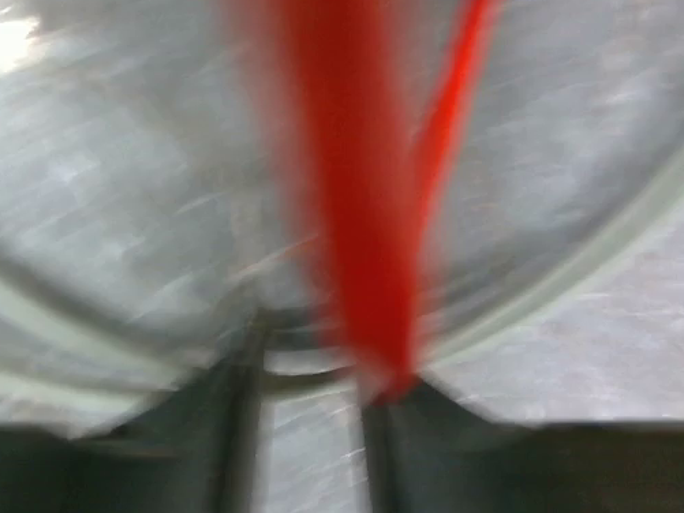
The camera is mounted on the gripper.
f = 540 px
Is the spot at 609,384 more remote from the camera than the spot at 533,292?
yes
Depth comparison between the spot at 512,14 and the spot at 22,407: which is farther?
the spot at 22,407
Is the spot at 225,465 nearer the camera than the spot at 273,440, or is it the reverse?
the spot at 225,465
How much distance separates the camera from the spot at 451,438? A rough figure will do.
7 centimetres
